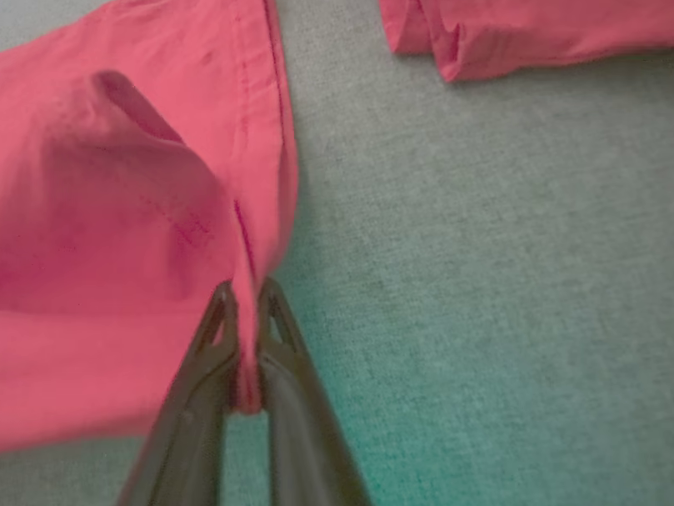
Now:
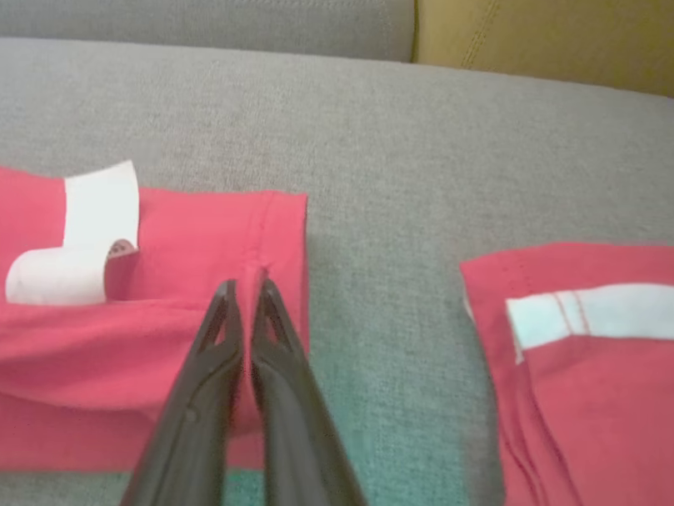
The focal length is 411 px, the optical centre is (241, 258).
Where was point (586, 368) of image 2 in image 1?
out of view
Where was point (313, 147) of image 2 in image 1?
out of view
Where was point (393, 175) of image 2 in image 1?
out of view
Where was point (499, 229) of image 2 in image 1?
out of view
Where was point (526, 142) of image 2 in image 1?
out of view
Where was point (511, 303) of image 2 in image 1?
out of view
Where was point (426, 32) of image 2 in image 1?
out of view
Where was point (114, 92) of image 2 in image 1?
out of view
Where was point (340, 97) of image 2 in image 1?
out of view
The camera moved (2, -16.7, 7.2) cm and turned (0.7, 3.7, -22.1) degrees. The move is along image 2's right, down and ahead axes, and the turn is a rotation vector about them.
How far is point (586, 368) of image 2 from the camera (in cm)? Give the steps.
Match in image 1: out of view, so can't triangulate
Estimated depth ≈ 10.8 cm
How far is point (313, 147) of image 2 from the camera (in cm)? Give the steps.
Match in image 1: out of view, so can't triangulate
Estimated depth ≈ 20.3 cm
